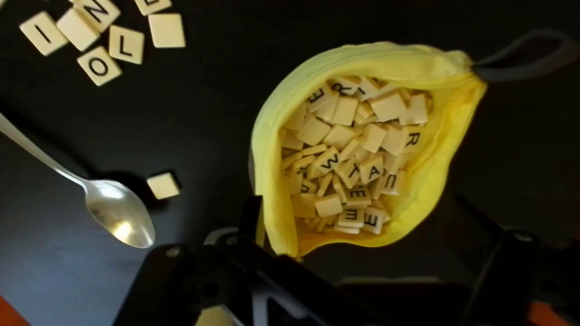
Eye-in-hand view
The depth of the yellow bowl at 267,136 is 18.5 cm.
From the viewpoint of this photo, point 360,19 is 20.9 cm away.
The estimated depth of point 180,154 from the camera is 24.4 cm.
Along the optical axis, point 290,72 is offset behind point 399,54 by 5.7 cm.
Comparing how far point 258,21 and point 146,253 are from the camera, the farther is point 146,253.
